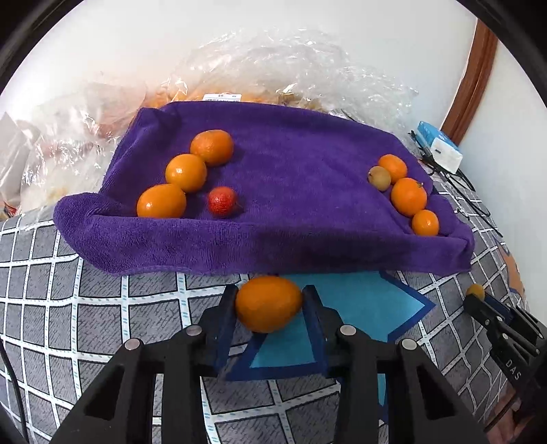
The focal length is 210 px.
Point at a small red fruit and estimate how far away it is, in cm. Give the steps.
Position in the image: (223, 198)
Edges: (208, 202), (236, 202)
Span in the image = 236 - 208 = 28 px
Actual span ≈ 2.0 cm
Depth = focal length · actual span / span in the image = 210 · 2.0 / 28 = 15.0 cm
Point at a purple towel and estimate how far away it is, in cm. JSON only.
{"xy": [299, 167], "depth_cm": 20.6}
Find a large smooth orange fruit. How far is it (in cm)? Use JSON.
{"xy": [213, 145], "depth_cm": 16.8}
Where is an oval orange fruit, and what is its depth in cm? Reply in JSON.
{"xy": [164, 201], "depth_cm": 12.3}
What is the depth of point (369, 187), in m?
0.20
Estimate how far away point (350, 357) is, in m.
0.06
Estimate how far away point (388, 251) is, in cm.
13.2
